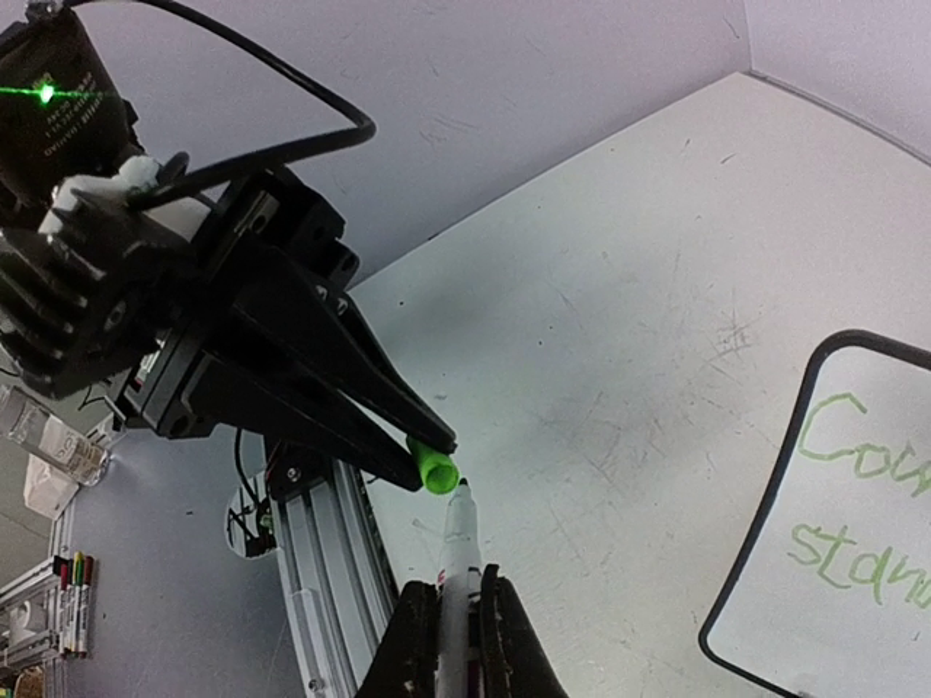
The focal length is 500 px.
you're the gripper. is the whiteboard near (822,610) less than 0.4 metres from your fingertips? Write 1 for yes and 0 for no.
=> 1
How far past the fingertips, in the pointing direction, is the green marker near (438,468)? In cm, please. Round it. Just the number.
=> 6
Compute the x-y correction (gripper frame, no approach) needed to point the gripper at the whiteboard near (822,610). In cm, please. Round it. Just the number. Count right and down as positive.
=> [17, 10]
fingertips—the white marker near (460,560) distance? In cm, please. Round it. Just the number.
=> 1
